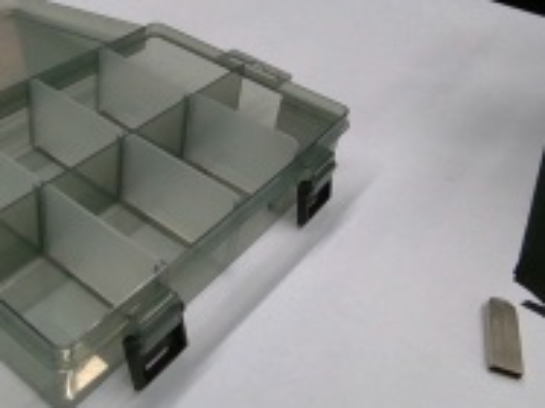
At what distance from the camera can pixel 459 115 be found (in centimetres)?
42.1

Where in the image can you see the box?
[53, 173]

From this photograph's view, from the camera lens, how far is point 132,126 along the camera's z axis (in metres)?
0.342

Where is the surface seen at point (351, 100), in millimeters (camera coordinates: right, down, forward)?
(49, -67, 413)

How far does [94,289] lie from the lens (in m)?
0.258

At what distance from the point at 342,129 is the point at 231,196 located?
0.089 m

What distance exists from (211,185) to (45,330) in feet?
0.287

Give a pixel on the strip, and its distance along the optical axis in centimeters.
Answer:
(502, 336), 28.1 centimeters

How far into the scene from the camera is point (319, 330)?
0.269m

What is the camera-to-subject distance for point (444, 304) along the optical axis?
0.963ft

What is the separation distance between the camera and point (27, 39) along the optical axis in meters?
0.388

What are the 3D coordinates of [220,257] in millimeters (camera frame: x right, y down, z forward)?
(-23, 22, 268)

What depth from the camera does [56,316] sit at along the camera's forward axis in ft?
0.803

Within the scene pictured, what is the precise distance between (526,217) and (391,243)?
0.274 feet

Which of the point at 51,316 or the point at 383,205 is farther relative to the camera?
the point at 383,205

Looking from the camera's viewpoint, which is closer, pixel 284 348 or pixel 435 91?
pixel 284 348

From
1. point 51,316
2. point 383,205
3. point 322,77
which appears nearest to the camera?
point 51,316

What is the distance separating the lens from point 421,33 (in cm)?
50.8

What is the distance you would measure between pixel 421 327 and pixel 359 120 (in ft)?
0.503
